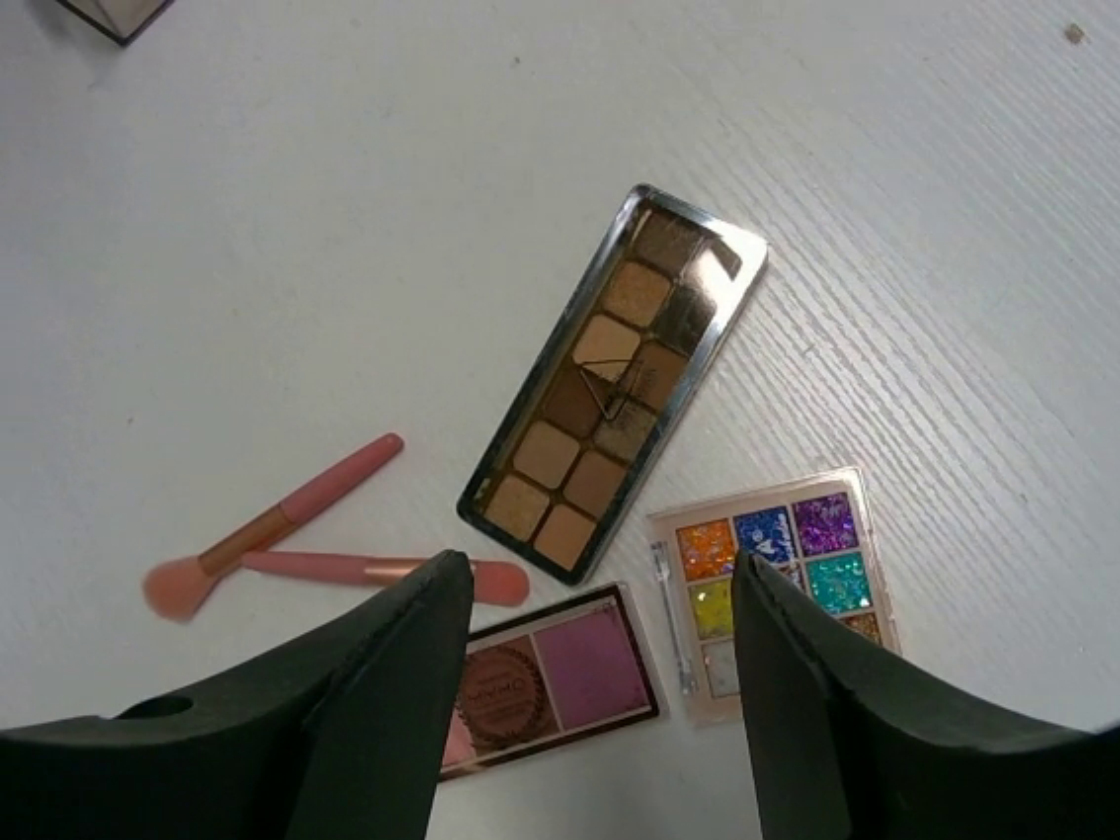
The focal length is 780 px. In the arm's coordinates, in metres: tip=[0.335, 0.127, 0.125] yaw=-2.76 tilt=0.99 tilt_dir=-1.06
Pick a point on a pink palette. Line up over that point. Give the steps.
Pink palette: at (544, 682)
Going straight down, the gripper lands at: (676, 567)
Gap right in the image: about -0.045 m
Gap up in the image: about -0.040 m
Image right, in the arm's axes = (cos(yaw), sin(yaw)) = (cos(-2.76), sin(-2.76)) = (-0.928, -0.372)
Image up, in the arm's axes = (-sin(yaw), cos(yaw)) = (0.372, -0.928)
Move = gap right * image right + gap up * image up = -0.045 * (-0.928, -0.372) + (-0.040) * (0.372, -0.928) = (0.027, 0.054) m
Target = tip + move = (0.335, 0.127) + (0.027, 0.054) = (0.362, 0.181) m
Distance to move = sqrt(0.027^2 + 0.054^2) = 0.060 m
Already lined up (within 0.02 m)? 0.060 >= 0.02, so no
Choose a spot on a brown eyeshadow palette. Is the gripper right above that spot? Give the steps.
Brown eyeshadow palette: at (615, 386)
Going straight down, the gripper lands at: (676, 567)
Gap right in the image: about -0.021 m
Gap up in the image: about 0.060 m
Image right, in the arm's axes = (cos(yaw), sin(yaw)) = (cos(-2.76), sin(-2.76)) = (-0.928, -0.372)
Image up, in the arm's axes = (-sin(yaw), cos(yaw)) = (0.372, -0.928)
Move = gap right * image right + gap up * image up = -0.021 * (-0.928, -0.372) + 0.060 * (0.372, -0.928) = (0.042, -0.048) m
Target = tip + move = (0.335, 0.127) + (0.042, -0.048) = (0.377, 0.079) m
Distance to move = sqrt(0.042^2 + (-0.048)^2) = 0.064 m
Lined up (within 0.02 m)? 0.064 >= 0.02, so no
